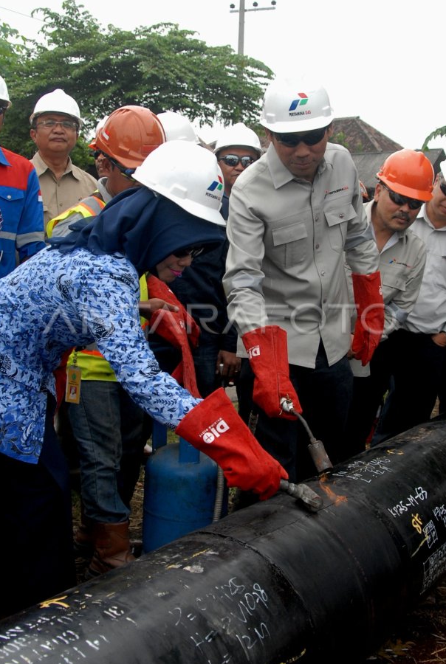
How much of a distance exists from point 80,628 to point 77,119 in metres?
3.66

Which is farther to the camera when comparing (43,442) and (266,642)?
(43,442)

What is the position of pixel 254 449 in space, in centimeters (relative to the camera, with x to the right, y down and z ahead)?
(9, 35, 236)

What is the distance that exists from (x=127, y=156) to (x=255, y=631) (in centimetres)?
221

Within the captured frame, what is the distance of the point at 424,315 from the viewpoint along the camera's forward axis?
16.0 ft

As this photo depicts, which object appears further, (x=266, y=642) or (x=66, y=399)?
(x=66, y=399)

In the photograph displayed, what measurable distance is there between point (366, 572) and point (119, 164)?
204 cm

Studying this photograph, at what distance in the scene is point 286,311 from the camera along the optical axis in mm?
3602

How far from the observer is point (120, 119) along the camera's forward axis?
350 centimetres

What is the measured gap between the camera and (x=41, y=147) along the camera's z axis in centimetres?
475

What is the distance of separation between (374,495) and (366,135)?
3362 centimetres

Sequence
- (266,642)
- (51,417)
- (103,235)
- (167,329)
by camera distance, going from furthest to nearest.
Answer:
(167,329) > (51,417) > (103,235) > (266,642)

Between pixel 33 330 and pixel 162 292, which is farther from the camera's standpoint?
pixel 162 292

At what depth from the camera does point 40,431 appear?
9.05 feet

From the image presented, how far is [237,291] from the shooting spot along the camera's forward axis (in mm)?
3312

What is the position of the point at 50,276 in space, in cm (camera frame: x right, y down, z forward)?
(-56, -18, 253)

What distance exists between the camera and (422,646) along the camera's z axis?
323cm

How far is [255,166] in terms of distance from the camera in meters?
3.57

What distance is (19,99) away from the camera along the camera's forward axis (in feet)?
56.1

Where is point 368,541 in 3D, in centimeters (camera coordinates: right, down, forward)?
(47, 68, 256)

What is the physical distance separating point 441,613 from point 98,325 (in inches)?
87.0

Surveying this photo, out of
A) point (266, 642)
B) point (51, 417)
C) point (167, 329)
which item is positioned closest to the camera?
point (266, 642)

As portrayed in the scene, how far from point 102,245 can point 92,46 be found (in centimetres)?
1701
